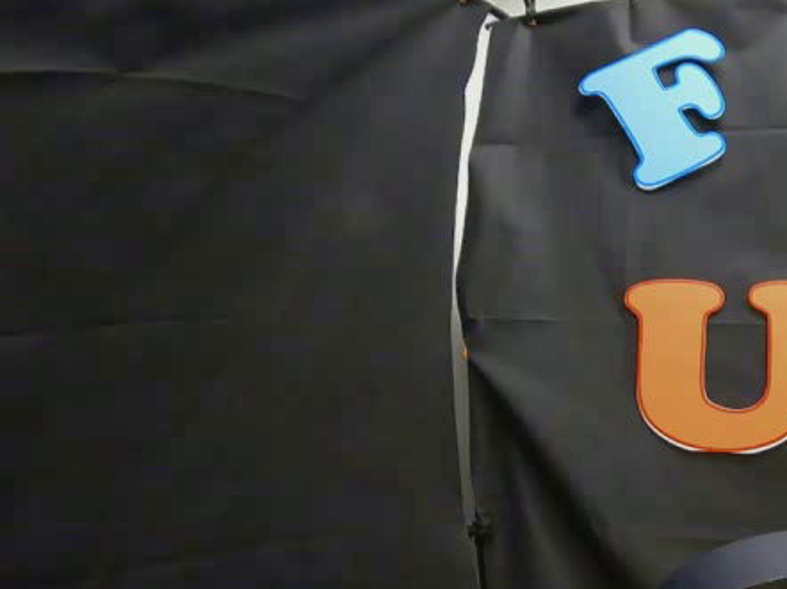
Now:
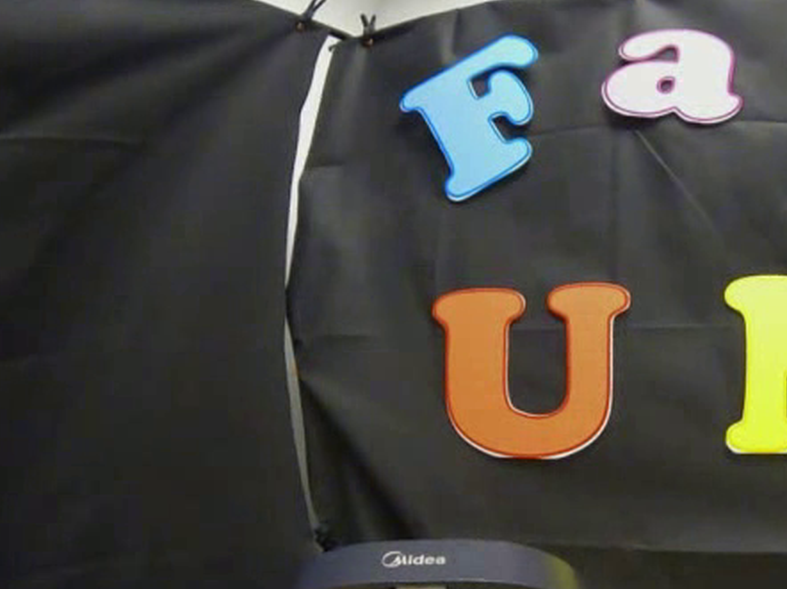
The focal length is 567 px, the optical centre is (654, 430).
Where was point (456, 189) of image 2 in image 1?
[646, 178]
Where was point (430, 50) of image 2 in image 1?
[605, 36]
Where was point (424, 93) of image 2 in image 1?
[605, 78]
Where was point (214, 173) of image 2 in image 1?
[382, 137]
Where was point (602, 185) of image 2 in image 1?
out of view
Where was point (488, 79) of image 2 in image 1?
[675, 70]
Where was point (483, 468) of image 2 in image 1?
[672, 461]
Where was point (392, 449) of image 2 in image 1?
[572, 438]
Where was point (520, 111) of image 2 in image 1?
[711, 105]
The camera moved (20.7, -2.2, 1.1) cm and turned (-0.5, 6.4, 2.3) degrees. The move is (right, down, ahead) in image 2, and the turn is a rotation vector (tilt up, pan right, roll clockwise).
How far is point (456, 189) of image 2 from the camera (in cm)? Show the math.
Same point in image 1: (646, 178)
Lens distortion: too large to triangulate
Depth ≈ 84.6 cm
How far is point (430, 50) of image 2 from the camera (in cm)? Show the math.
Same point in image 1: (605, 36)
Lens distortion: too large to triangulate
Depth ≈ 78.3 cm
